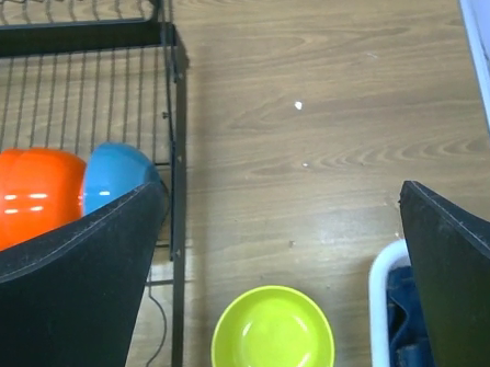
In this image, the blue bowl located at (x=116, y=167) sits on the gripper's left.
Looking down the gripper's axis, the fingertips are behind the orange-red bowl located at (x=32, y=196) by 123 millimeters.
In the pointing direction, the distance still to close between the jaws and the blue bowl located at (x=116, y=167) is 148 millimeters.
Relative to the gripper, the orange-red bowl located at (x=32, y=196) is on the left.
